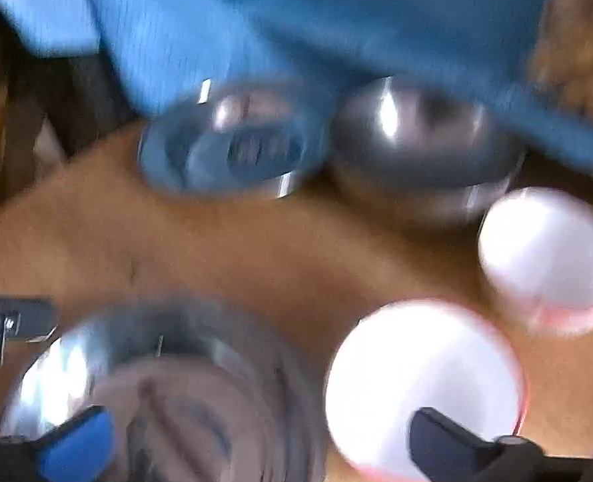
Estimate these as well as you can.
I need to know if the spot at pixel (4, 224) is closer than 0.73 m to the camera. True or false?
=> True.
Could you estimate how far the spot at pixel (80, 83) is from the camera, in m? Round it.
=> Looks like 0.42 m.
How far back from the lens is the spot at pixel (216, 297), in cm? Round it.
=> Approximately 30 cm.
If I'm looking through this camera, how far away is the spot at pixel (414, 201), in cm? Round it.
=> Depth: 28 cm.
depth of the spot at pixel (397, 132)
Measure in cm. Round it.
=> 34 cm.
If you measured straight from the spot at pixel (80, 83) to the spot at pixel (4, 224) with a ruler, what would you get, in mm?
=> I get 152 mm.
